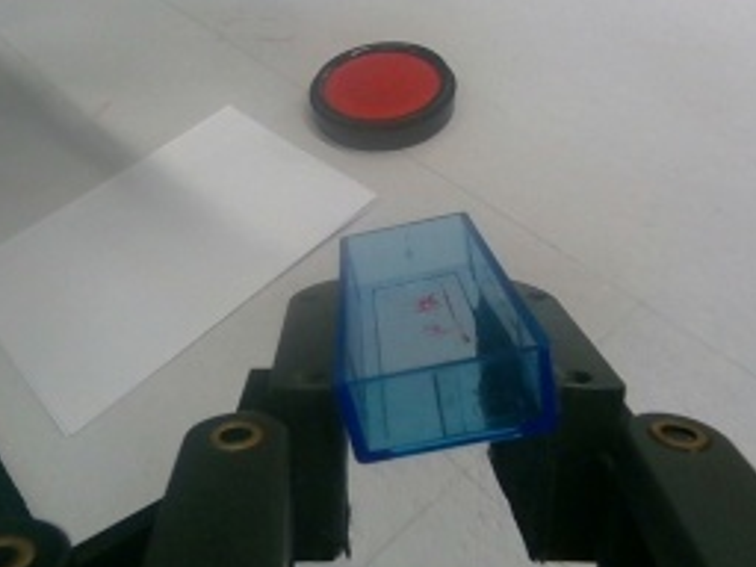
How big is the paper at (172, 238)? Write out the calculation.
True span ≈ 14.8 cm
Opposite edges: (9, 356), (297, 149)
Span in the image = √((297 − 9)² + (356 − 149)²) = 355 px
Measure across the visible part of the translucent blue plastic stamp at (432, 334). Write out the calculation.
True span ≈ 2.4 cm
Opposite edges: (338, 350), (533, 318)
Span in the image = √((533 − 338)² + (350 − 318)²) = 198 px
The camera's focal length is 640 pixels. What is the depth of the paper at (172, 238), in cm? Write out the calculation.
Depth = focal length × true span / span in the image = 640 × 14.8 / 355 = 26.7 cm
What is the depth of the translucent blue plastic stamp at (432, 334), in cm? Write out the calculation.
Depth = focal length × true span / span in the image = 640 × 2.4 / 198 = 7.8 cm
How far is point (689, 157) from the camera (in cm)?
27.3
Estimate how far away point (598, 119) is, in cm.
29.4
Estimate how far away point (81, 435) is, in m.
0.218
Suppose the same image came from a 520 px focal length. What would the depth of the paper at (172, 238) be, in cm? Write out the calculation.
Depth = focal length × true span / span in the image = 520 × 14.8 / 355 = 21.7 cm
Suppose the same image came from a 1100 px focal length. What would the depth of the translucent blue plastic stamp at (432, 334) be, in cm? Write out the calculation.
Depth = focal length × true span / span in the image = 1100 × 2.4 / 198 = 13.3 cm
